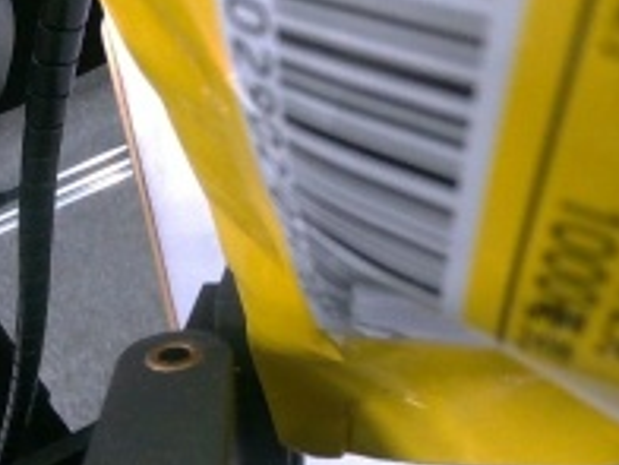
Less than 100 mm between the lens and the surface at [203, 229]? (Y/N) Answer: N
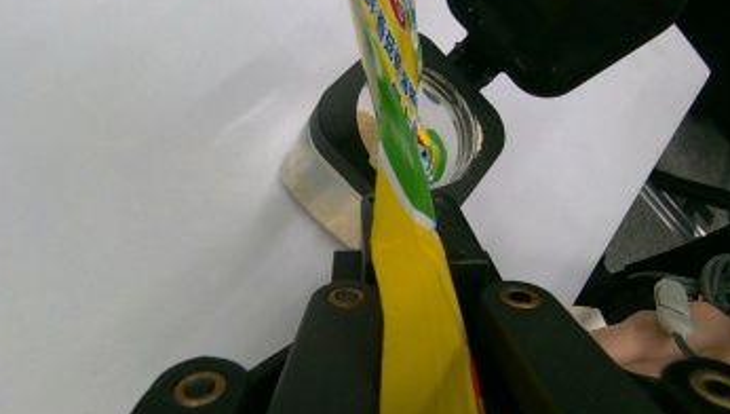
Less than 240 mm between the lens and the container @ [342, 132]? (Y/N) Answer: Y
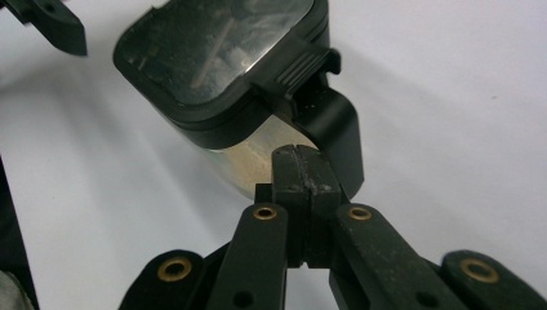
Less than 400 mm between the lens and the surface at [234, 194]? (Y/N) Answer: Y
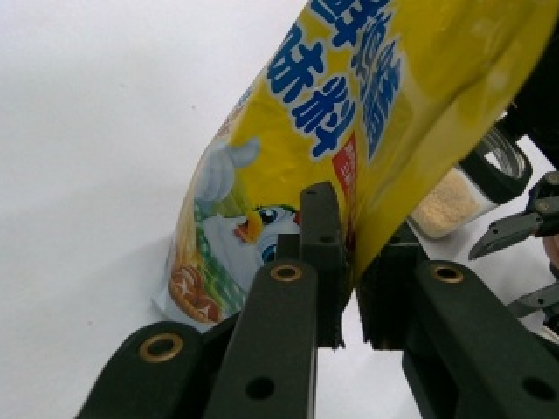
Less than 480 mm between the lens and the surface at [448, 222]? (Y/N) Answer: Y
